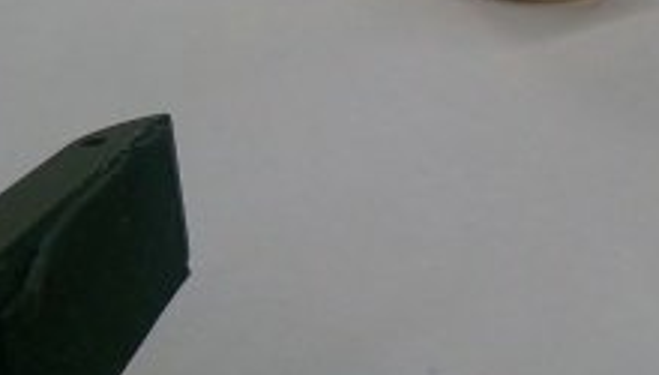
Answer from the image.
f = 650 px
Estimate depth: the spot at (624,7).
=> 12.3 inches
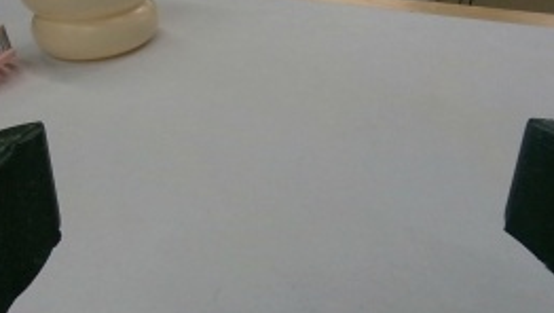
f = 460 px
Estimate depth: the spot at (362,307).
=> 6.3 inches
